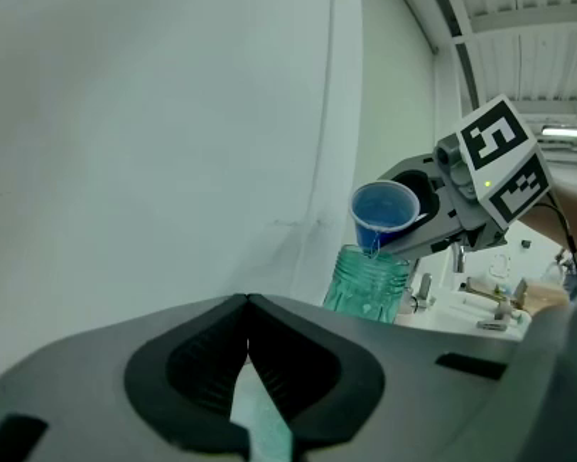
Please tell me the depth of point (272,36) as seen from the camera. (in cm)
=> The estimated depth of point (272,36) from the camera is 18.8 cm.
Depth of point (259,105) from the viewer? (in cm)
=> In camera coordinates, point (259,105) has a depth of 20.1 cm.
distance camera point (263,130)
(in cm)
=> Seen from the camera, point (263,130) lies at a depth of 21.2 cm.
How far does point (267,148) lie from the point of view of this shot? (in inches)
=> The camera sees point (267,148) at a depth of 8.7 in.
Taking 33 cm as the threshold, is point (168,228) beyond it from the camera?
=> nope
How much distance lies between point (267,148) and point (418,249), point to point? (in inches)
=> A string stretched from point (267,148) to point (418,249) would measure 7.3 in.
